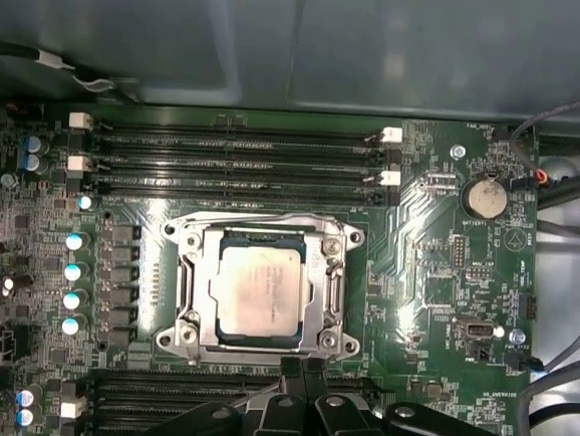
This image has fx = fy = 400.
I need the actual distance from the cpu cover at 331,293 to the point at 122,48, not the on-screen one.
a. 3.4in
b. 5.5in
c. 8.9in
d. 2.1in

b

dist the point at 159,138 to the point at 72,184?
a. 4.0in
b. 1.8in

b

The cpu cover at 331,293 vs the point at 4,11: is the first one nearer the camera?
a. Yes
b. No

b

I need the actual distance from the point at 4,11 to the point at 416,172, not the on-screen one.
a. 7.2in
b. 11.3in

a

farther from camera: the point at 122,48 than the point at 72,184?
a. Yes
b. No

b

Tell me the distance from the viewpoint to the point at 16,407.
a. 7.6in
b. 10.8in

a

